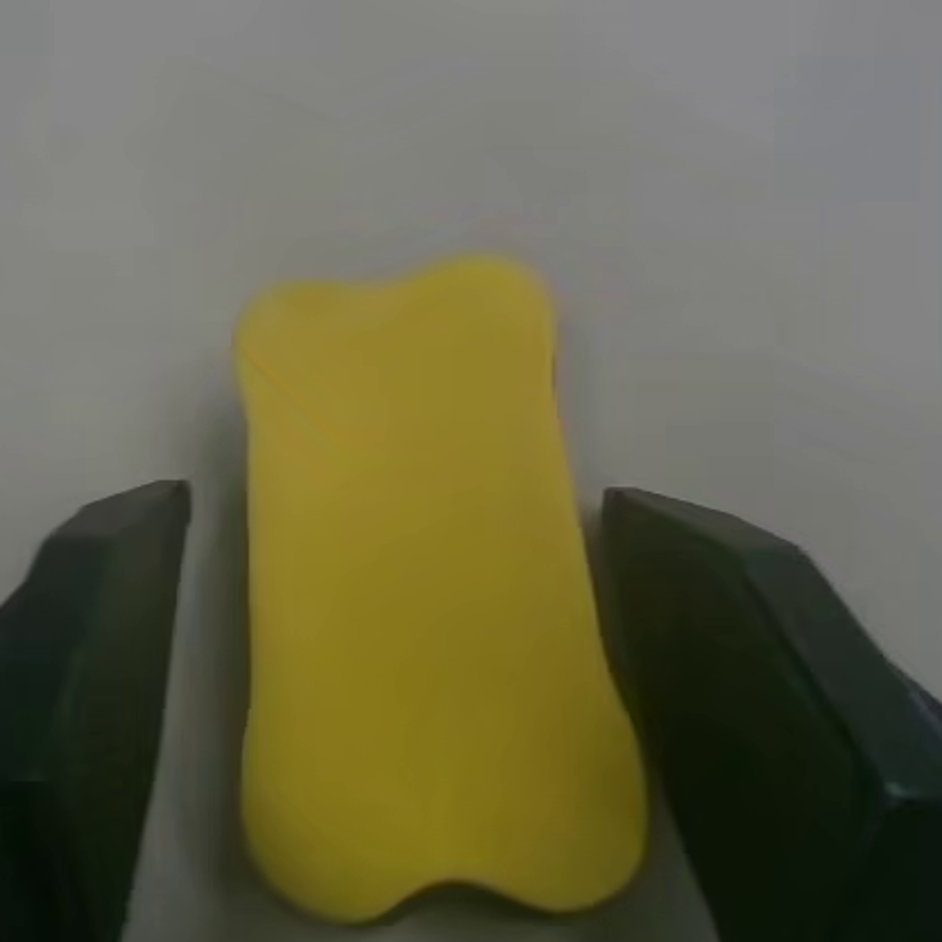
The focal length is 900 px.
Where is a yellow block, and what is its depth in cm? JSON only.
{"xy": [438, 737], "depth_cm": 8.2}
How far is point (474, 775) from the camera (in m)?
0.081
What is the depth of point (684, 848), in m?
0.076
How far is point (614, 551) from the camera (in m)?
0.096
